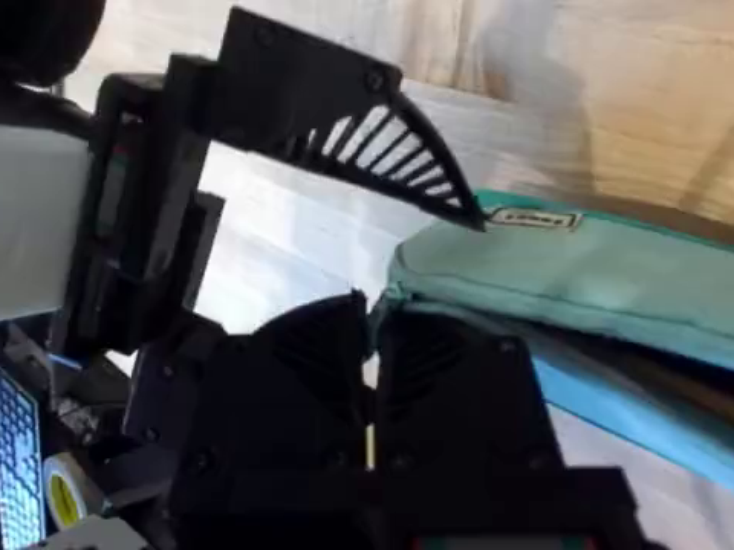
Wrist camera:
The point at column 295, row 408 has a depth from the camera of 5.7 in.
The distance from the camera to the point at column 658, row 239 is 7.9 in.
The camera's distance to the point at column 77, row 214 comes out to 6.6 in.
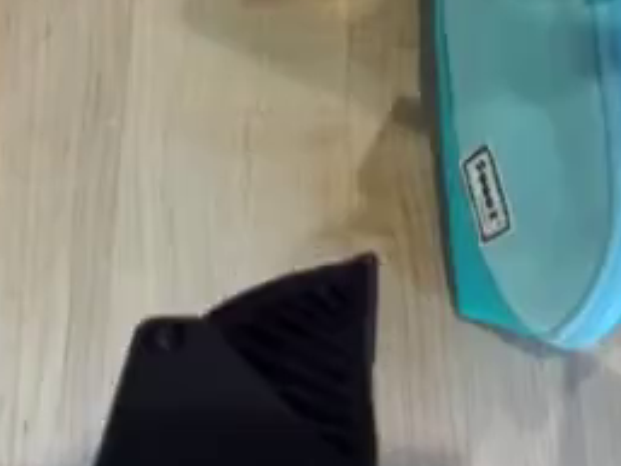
The point at column 573, row 365 has a depth from the camera of 13.6 in.
The distance from the camera to the point at column 134, row 290 is 13.7 in.
The camera's distance to the point at column 506, row 353 comes out to 13.6 in.
